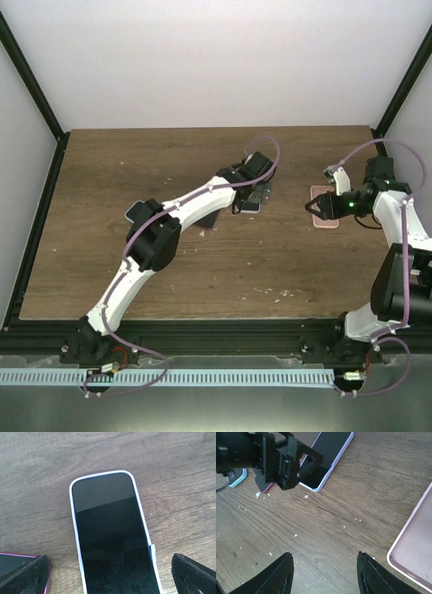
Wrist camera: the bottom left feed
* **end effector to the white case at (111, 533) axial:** 46 mm
